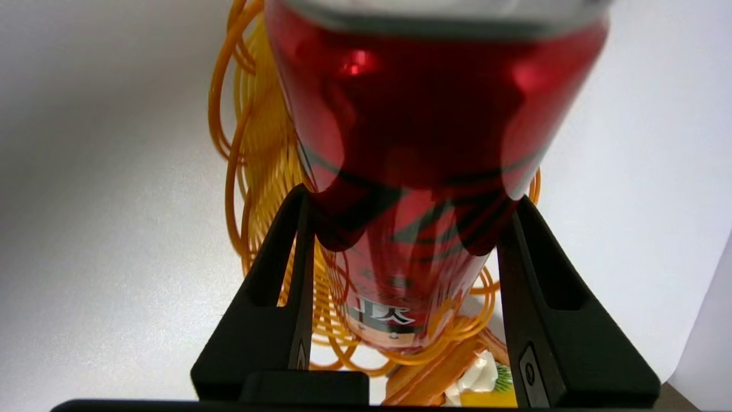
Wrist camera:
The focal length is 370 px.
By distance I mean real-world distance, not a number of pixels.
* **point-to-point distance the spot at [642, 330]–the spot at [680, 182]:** 18.1 centimeters.
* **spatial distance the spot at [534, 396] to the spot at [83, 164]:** 17.4 centimeters.
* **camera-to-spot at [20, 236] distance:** 15.1 centimeters.
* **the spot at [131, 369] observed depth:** 19.6 centimeters.
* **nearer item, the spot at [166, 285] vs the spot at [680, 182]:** The spot at [166, 285].
